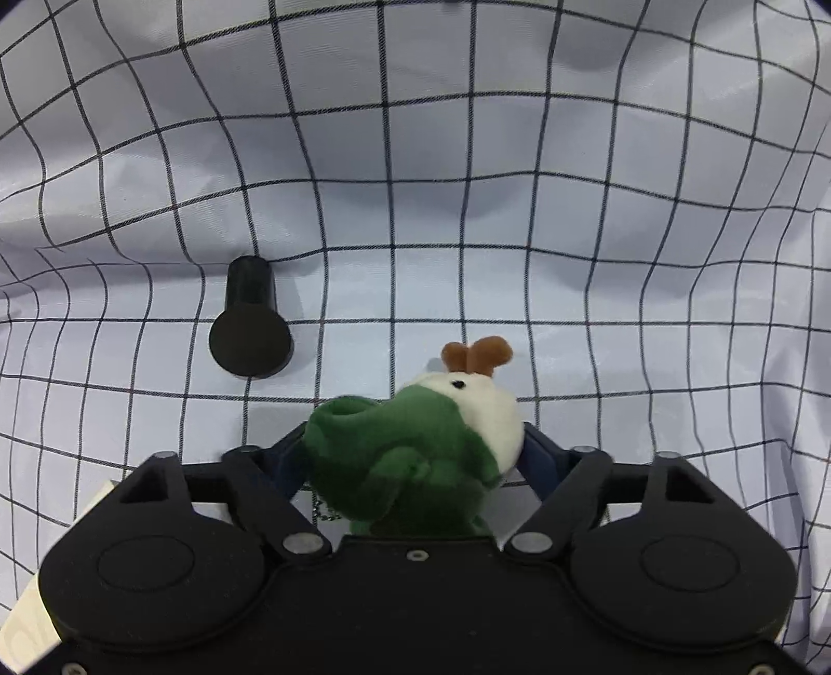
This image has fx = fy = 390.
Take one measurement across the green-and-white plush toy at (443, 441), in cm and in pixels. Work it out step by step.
Actual size: about 7.1 cm
Edges: (311, 462), (523, 430)
Size in pixels = sqrt((523 - 311)^2 + (462 - 430)^2) = 214 px
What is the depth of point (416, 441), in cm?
11.4
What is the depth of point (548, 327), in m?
0.193
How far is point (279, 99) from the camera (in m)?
0.130
